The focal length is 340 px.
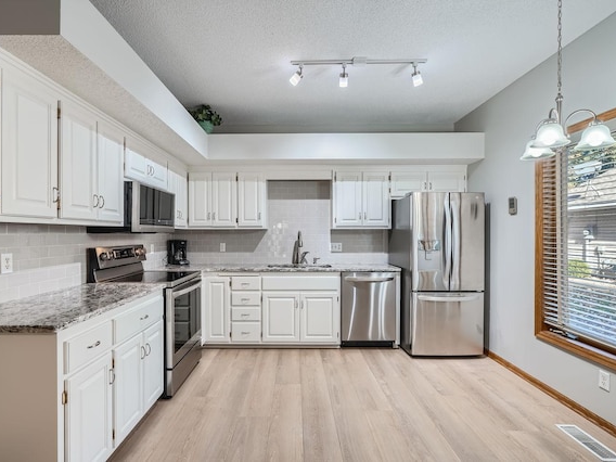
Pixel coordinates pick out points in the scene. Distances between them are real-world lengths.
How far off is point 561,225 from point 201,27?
2.96m

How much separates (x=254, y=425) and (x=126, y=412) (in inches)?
31.4

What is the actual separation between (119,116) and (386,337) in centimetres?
328

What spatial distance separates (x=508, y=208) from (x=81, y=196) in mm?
3513

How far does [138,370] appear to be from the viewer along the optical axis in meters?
2.12

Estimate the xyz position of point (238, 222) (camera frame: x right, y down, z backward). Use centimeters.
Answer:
(-84, -10, -407)

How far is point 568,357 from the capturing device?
256 cm

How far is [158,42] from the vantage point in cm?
239

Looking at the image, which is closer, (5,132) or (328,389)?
(5,132)

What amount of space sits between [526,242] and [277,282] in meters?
2.39

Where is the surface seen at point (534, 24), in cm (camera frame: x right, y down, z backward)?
(147, -135, -228)

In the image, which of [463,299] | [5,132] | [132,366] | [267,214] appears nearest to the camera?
[5,132]

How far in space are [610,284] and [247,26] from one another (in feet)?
9.50

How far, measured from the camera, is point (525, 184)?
10.1ft

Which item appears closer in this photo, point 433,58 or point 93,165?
point 93,165

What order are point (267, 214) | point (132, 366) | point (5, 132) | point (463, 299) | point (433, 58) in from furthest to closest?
point (267, 214), point (463, 299), point (433, 58), point (132, 366), point (5, 132)

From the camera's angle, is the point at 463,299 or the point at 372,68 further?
the point at 463,299

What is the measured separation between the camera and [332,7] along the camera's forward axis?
2059 millimetres

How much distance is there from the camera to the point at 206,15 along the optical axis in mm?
2109

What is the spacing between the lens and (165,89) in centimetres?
258

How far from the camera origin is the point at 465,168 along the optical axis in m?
4.15

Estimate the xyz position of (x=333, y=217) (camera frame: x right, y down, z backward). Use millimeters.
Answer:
(300, -162, -4114)

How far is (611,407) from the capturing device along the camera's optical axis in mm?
2222
